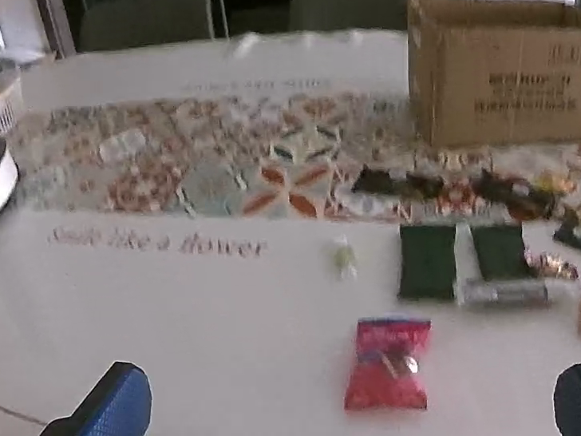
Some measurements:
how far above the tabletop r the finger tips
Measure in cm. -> 20.1 cm.
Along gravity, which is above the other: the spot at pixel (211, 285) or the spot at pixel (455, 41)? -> The spot at pixel (455, 41).
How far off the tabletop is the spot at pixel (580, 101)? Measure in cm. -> 6.2 cm.
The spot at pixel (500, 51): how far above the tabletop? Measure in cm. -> 12.5 cm.
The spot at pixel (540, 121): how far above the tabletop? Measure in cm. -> 3.4 cm.
